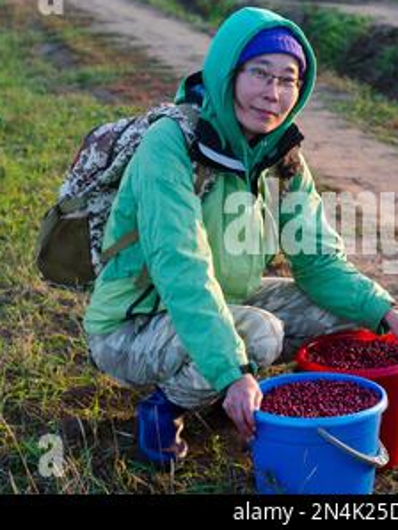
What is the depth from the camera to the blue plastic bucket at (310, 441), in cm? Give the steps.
Opposite edges: (251, 453), (387, 454)
Actual size across the view ≈ 33.7 cm
Size in pixels = √((387 − 251)² + (454 − 453)²) = 136 px
Focal length ≈ 1100 px
Depth = focal length × actual size / size in pixels = 1100 × 33.7 / 136 = 272.6 cm
